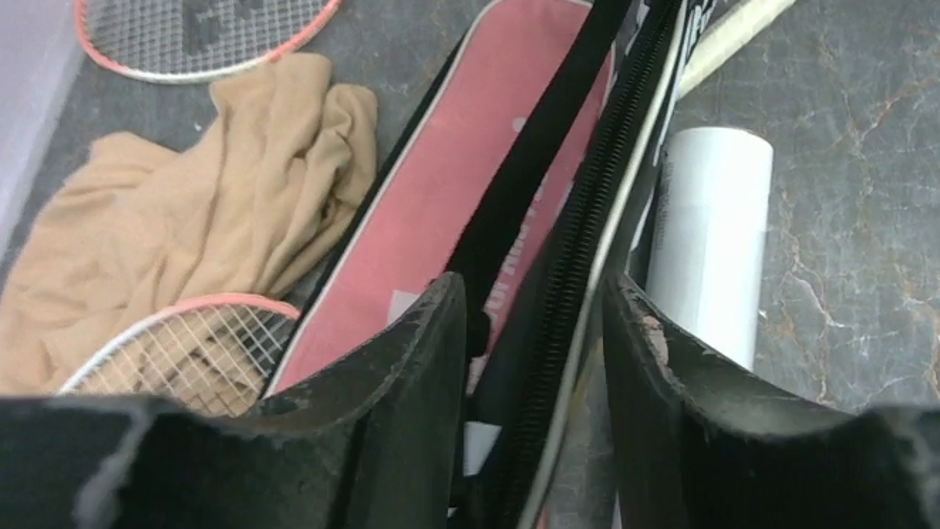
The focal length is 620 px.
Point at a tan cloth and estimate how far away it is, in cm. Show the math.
Pixel: (165, 228)
Edge pixels: (3, 292), (374, 135)
Apparent size = sqrt((374 - 3)**2 + (292 - 135)**2) = 403 px
Actual size ~ 27.7 cm
Distance = focal length * actual size / apparent size = 620 * 27.7 / 403 = 42.6 cm
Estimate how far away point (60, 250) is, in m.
0.420
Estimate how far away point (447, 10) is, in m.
0.475
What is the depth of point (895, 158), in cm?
40.5
